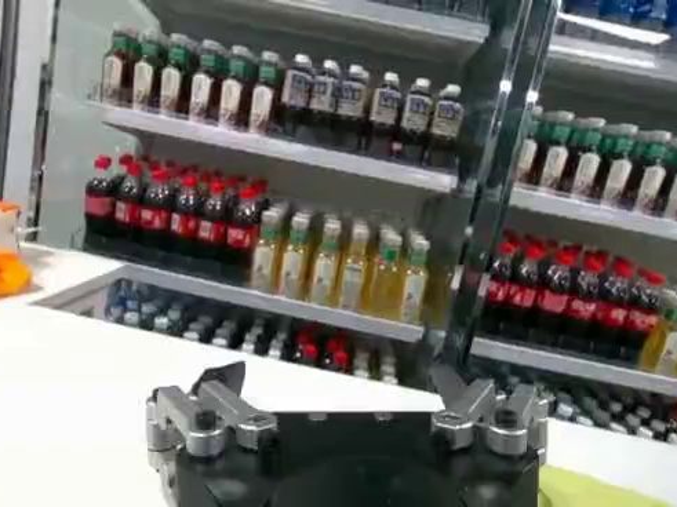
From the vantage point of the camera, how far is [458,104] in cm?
105.9

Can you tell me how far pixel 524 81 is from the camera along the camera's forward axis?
0.938 meters

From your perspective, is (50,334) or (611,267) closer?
(50,334)

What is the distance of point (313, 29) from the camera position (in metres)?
1.196

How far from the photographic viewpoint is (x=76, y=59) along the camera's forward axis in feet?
4.326

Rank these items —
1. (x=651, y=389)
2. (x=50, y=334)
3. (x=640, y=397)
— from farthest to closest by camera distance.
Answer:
(x=640, y=397), (x=651, y=389), (x=50, y=334)

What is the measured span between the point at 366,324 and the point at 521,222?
1.979 feet

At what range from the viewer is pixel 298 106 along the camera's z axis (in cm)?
106.4

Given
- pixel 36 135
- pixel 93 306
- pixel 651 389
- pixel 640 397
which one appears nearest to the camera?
pixel 93 306

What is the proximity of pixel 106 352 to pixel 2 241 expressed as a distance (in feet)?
1.191

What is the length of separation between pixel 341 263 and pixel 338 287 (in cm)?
5.6

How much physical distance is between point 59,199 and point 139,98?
537 millimetres

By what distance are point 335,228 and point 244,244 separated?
8.55 inches

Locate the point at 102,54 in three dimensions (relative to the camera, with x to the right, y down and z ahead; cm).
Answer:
(-70.9, -59.8, 133.0)

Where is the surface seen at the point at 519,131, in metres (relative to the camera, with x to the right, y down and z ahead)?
(0.358, -0.243, 0.928)

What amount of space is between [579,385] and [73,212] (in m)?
1.573

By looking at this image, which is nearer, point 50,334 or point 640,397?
point 50,334

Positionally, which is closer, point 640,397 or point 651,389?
point 651,389

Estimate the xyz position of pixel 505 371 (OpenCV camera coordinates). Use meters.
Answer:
(0.456, 0.324, 1.267)

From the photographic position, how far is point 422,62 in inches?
50.22

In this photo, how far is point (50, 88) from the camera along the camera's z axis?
930 mm

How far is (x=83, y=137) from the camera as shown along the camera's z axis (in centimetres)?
135.5

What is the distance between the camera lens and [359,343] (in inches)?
50.35
